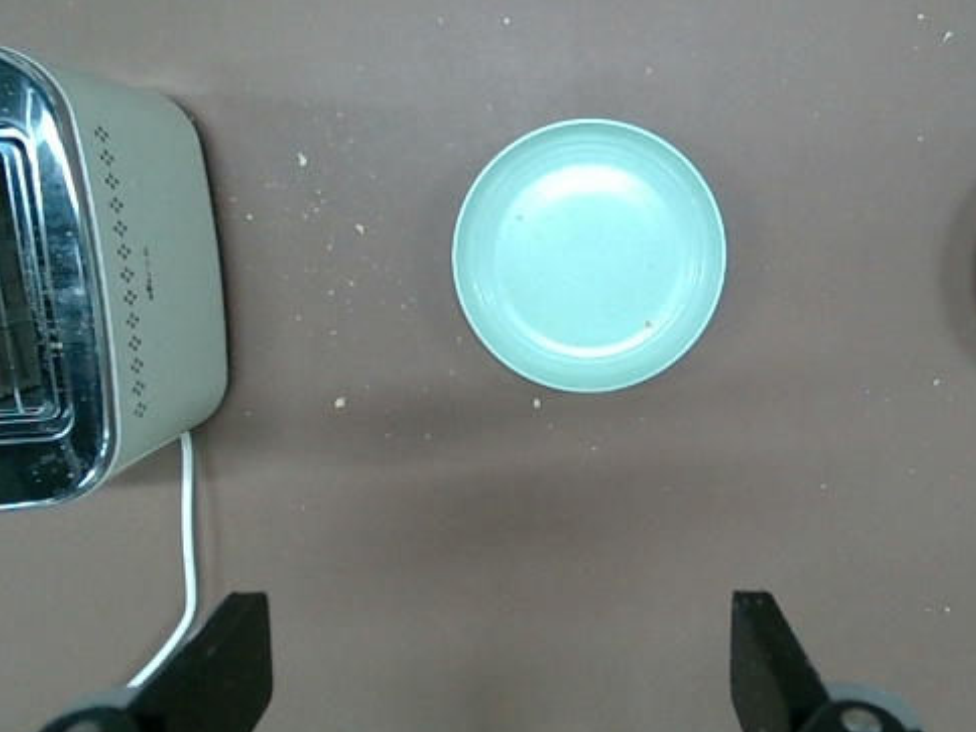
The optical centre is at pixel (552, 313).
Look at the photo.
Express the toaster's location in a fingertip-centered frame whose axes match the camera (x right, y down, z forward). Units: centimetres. (-24.6, -12.9, 23.4)
